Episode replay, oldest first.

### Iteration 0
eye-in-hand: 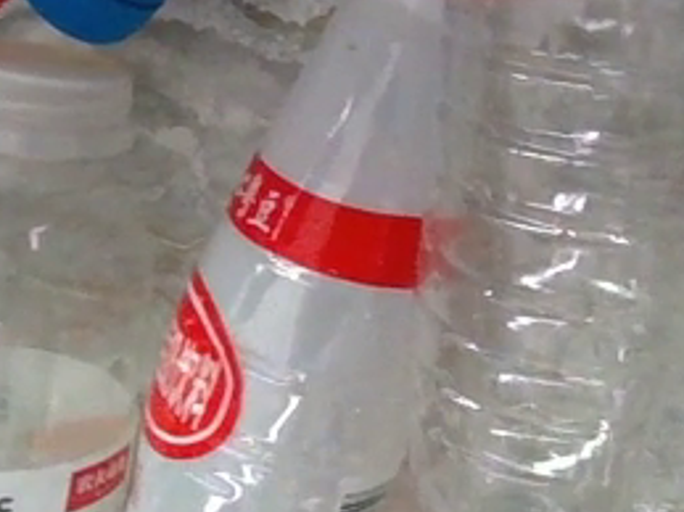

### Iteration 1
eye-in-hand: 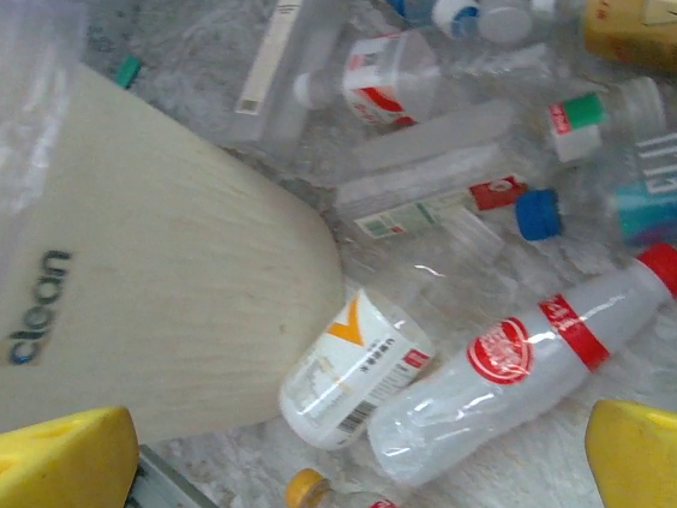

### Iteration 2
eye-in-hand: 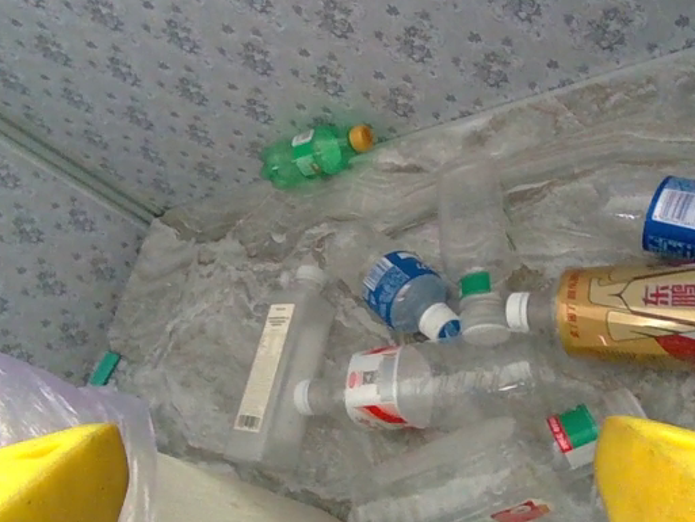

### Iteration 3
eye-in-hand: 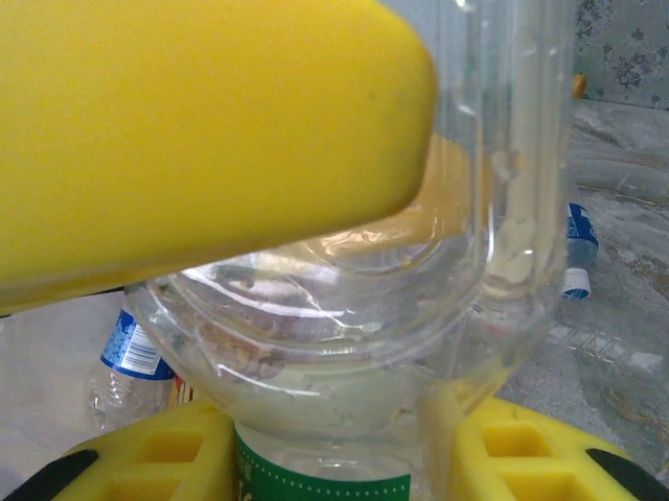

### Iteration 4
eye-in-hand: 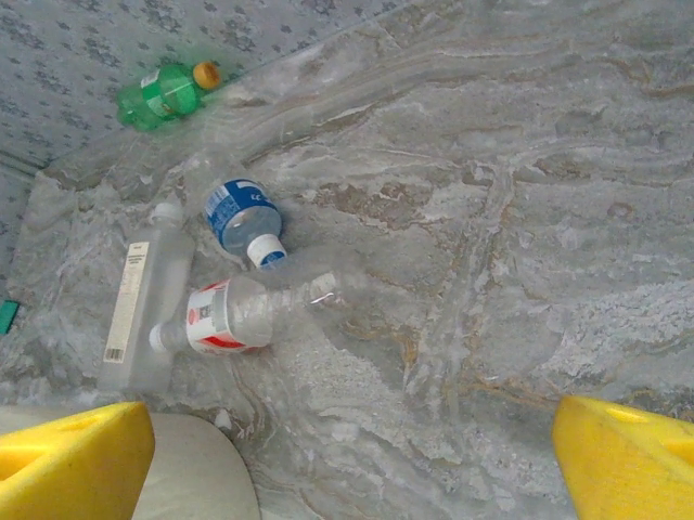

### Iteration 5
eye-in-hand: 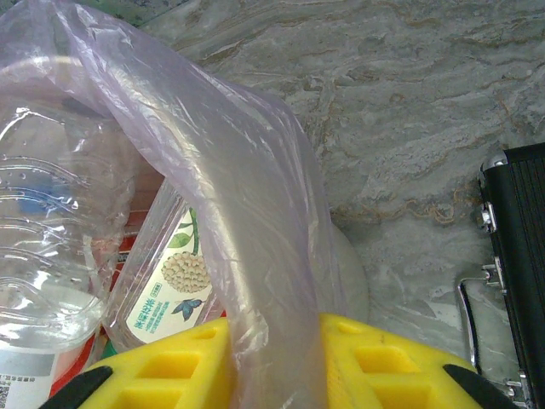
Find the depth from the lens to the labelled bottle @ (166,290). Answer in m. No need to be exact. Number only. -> 0.16
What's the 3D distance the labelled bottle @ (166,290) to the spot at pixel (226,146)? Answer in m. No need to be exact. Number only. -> 0.10
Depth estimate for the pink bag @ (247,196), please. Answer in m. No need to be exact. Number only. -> 0.09
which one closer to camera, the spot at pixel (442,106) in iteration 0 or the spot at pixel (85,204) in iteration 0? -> spot at pixel (442,106) in iteration 0
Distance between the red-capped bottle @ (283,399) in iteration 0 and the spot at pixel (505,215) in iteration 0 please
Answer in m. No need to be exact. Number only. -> 0.06
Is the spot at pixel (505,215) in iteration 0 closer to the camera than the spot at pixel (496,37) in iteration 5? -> yes
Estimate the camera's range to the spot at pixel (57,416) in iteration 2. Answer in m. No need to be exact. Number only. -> 0.24
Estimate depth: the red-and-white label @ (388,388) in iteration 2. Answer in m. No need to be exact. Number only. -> 0.41
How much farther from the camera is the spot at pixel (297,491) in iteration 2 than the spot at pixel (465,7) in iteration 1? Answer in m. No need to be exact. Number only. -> 0.15
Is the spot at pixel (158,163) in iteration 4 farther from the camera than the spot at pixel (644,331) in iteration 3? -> yes
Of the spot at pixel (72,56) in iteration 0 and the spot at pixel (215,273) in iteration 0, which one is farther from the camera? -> spot at pixel (72,56) in iteration 0
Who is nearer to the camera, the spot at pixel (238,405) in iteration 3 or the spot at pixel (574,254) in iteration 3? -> spot at pixel (238,405) in iteration 3
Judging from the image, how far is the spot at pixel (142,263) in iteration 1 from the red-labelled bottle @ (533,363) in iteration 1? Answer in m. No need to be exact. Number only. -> 0.21
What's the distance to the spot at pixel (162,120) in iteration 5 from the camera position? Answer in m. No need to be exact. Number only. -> 0.09
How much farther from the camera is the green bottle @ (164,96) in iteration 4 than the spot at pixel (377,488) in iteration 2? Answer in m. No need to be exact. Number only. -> 0.16
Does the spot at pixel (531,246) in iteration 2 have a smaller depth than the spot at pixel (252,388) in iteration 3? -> no
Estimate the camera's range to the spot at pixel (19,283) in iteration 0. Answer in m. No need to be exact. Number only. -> 0.25
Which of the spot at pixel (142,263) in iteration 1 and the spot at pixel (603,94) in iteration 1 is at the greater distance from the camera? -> spot at pixel (603,94) in iteration 1
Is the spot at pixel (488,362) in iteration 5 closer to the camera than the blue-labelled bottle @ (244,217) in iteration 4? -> yes
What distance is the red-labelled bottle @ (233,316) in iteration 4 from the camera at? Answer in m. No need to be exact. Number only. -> 0.35
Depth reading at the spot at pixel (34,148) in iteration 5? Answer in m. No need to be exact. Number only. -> 0.16
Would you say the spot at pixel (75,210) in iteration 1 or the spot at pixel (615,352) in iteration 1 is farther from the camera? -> spot at pixel (615,352) in iteration 1
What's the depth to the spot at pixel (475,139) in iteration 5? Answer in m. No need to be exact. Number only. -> 0.33
